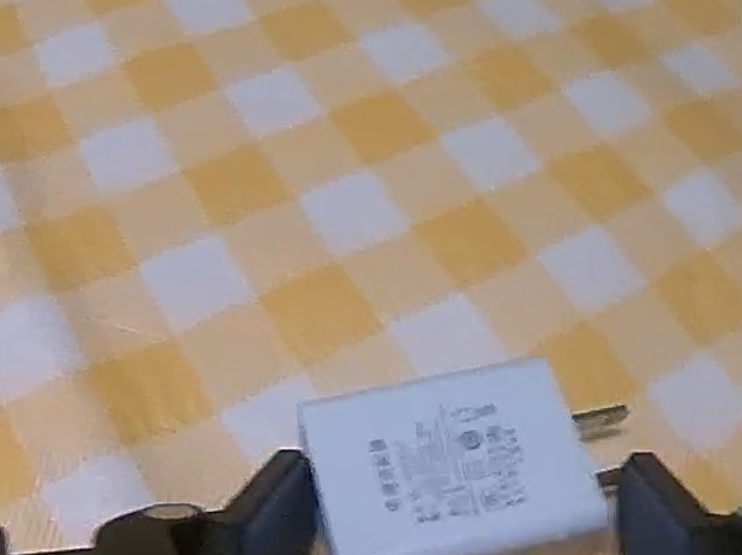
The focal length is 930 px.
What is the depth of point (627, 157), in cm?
23.3
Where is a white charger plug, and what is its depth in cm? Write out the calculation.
Location: (458, 479)
Opposite edges: (319, 510), (584, 449)
Size in pixels = sqrt((584 - 319)^2 + (510 - 449)^2) = 272 px
Real size: about 4.4 cm
Depth = focal length * real size / size in pixels = 930 * 4.4 / 272 = 15.0 cm
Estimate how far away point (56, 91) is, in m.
0.212
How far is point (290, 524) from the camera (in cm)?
13.5
